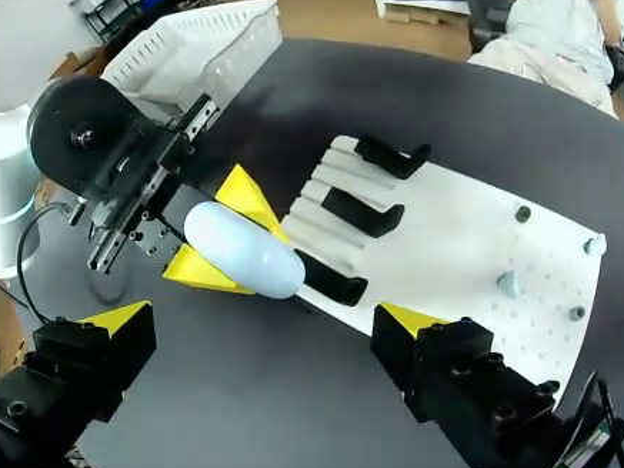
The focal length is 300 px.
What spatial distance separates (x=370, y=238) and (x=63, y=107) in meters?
0.238

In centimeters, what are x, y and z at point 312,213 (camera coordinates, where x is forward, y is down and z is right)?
(27.2, -1.9, 0.0)

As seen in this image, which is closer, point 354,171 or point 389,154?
point 389,154

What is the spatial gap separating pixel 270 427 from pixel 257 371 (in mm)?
51

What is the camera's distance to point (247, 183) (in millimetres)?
140

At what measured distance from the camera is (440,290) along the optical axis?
21.7 cm

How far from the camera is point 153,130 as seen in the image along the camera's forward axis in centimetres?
16.5

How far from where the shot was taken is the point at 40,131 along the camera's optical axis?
0.105 meters

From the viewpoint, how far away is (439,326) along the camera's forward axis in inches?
3.46

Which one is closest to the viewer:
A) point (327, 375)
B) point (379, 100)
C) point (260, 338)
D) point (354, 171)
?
point (327, 375)

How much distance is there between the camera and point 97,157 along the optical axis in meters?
0.142

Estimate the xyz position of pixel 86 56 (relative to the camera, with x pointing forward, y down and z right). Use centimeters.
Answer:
(213.6, -187.5, -237.7)

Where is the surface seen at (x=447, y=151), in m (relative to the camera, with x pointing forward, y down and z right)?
(0.268, -0.076, 0.135)

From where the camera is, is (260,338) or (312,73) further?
(312,73)

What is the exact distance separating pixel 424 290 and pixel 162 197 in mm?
199

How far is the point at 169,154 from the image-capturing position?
0.159 metres

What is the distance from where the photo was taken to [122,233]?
6.12 inches

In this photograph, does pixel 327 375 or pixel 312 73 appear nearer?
pixel 327 375

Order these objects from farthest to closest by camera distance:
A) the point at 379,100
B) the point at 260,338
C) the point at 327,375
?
the point at 379,100, the point at 260,338, the point at 327,375

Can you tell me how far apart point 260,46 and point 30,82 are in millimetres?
3785

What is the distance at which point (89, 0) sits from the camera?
76.95 inches

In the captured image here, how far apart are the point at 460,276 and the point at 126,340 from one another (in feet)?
0.729

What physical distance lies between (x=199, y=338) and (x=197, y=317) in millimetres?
21
